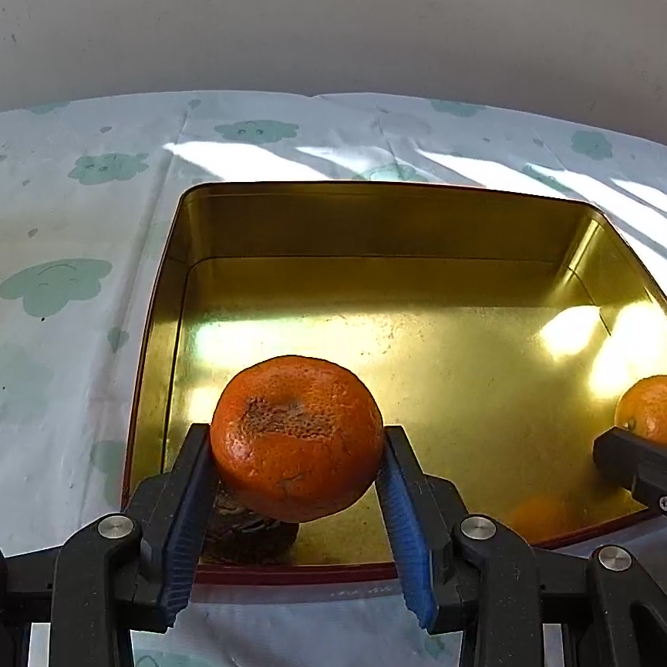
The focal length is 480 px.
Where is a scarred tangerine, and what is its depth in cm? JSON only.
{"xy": [294, 426], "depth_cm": 10.1}
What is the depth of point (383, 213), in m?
0.242
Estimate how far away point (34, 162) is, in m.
0.337
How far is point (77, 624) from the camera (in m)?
0.051
